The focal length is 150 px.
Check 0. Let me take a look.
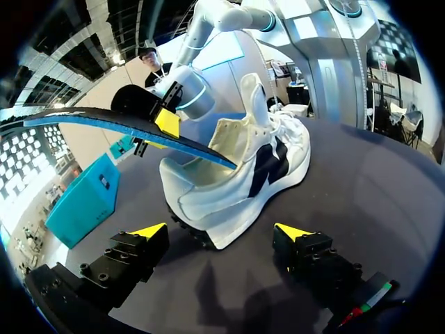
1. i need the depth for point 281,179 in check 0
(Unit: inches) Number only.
7.7
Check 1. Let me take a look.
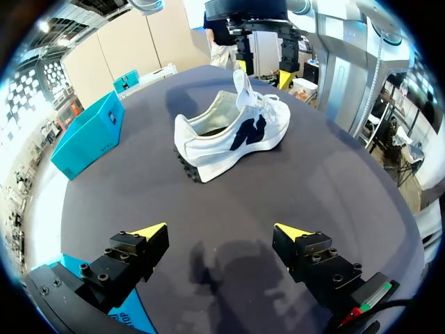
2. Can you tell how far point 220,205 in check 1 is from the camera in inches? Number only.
9.7
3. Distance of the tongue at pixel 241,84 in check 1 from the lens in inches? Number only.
8.3
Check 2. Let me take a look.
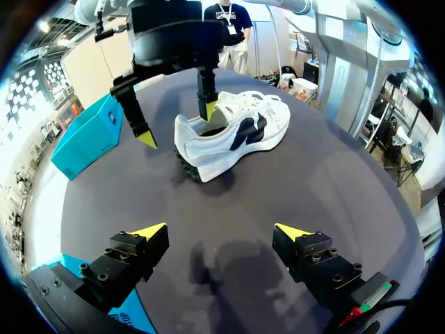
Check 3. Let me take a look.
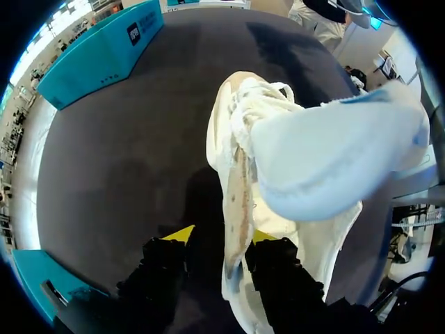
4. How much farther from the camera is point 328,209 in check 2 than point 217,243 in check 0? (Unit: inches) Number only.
1.7
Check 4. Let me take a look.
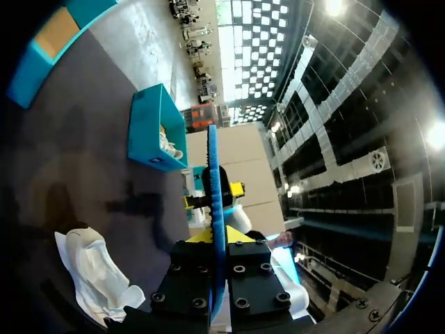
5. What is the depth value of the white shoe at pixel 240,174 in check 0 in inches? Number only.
6.0
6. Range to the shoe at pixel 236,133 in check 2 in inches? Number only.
9.6
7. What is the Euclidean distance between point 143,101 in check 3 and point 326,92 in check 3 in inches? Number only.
14.3
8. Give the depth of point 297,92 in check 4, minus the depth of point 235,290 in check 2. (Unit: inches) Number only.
213.8
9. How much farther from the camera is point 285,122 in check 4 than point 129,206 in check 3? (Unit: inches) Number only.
274.0
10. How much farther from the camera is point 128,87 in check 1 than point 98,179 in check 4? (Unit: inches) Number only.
36.5
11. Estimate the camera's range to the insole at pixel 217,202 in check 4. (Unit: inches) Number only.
3.5
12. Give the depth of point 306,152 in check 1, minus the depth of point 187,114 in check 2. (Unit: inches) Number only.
-6.3
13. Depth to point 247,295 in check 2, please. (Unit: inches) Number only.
6.0
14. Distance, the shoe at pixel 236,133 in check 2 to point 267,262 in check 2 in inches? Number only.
8.3
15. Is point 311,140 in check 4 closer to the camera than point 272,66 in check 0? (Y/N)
N
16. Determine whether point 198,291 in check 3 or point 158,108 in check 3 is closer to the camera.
point 198,291 in check 3
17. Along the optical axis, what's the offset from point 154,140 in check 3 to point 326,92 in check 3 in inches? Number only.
1.8
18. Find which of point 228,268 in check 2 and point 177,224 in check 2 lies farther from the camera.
point 177,224 in check 2
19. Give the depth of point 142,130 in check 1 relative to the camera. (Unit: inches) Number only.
17.3
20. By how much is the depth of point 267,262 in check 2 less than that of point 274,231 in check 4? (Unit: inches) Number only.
72.8
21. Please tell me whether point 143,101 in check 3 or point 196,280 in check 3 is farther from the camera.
point 143,101 in check 3
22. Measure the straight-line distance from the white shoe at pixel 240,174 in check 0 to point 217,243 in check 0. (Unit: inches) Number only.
3.6
